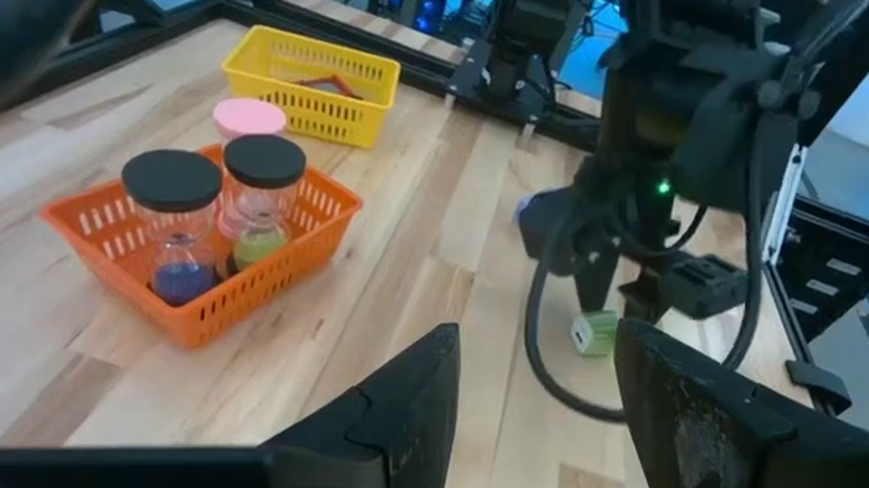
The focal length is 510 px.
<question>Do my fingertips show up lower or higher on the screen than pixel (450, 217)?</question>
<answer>Lower</answer>
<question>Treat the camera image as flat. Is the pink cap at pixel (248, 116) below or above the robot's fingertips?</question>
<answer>Above</answer>
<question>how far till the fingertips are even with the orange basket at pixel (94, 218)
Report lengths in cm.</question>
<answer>19.7 centimeters</answer>
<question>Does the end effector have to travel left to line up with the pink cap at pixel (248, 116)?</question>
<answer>Yes</answer>
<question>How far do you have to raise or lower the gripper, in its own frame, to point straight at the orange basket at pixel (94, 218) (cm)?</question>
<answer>Down: 2.8 centimeters</answer>
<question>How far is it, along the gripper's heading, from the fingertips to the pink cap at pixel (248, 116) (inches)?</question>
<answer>9.5 inches</answer>
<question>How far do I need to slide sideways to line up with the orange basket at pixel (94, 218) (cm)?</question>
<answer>Left: 25.6 centimeters</answer>
